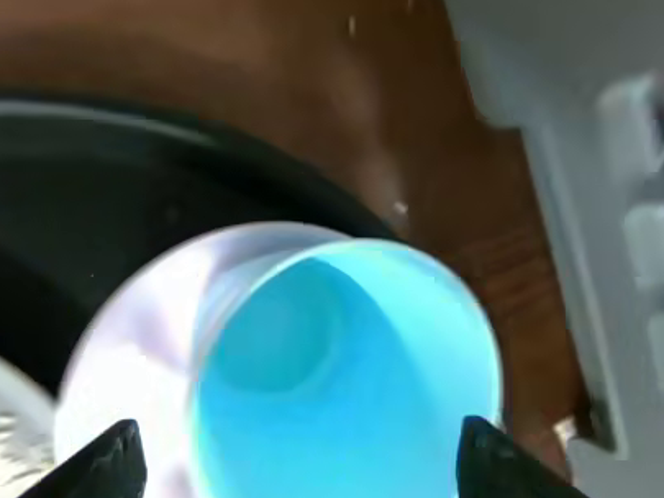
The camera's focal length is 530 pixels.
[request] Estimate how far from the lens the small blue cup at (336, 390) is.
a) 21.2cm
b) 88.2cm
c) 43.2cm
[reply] a
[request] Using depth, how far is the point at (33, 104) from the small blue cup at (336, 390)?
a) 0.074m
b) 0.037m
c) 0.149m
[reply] c
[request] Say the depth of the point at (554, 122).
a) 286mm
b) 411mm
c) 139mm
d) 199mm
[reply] d
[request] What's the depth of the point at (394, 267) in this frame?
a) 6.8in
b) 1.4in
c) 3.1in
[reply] a
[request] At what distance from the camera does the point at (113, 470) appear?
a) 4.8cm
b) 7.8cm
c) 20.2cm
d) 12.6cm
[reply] b
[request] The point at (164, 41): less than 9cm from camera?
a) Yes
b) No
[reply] b
